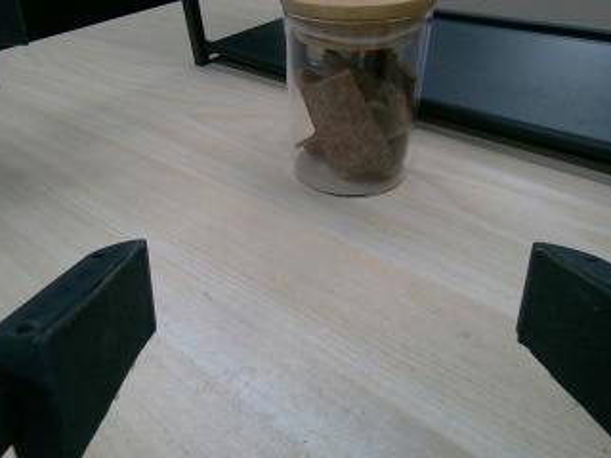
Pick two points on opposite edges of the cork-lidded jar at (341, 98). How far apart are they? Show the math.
Physical size ≈ 5.8 cm
Opposite edges: (291, 98), (417, 98)
Size in the image = 417 − 291 = 126 px
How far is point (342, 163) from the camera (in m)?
0.199
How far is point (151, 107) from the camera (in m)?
0.299
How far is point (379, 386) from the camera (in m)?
0.133
